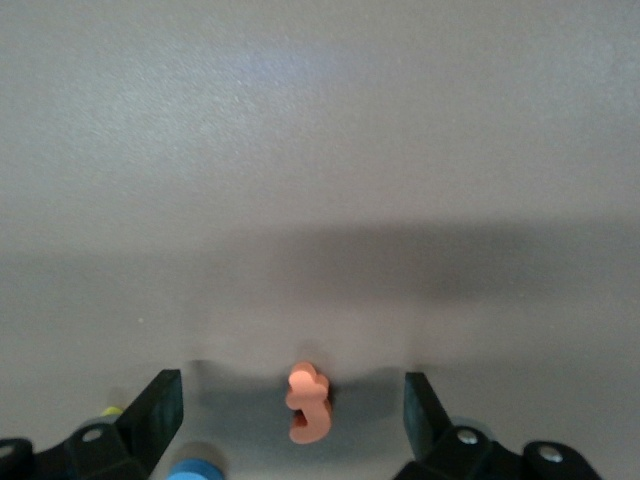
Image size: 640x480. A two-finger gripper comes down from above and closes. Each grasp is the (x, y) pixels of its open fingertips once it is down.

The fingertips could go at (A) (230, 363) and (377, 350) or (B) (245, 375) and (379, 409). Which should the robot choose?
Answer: B

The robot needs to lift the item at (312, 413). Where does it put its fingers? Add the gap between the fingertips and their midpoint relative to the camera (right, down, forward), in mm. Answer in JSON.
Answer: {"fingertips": [[236, 420], [385, 393]], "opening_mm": 62, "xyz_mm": [-5, 67, 155]}

